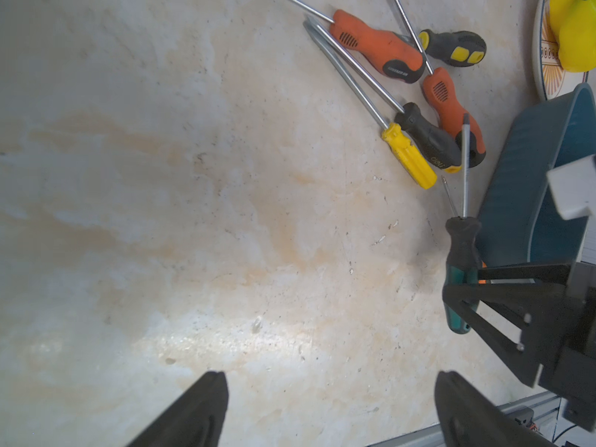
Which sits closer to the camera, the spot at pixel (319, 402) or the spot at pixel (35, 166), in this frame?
spot at pixel (35, 166)
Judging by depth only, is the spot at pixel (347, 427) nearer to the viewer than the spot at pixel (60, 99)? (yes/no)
No
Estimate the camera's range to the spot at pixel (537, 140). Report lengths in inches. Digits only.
10.5
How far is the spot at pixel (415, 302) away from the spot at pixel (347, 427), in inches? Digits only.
5.1
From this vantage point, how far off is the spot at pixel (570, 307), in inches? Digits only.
4.9
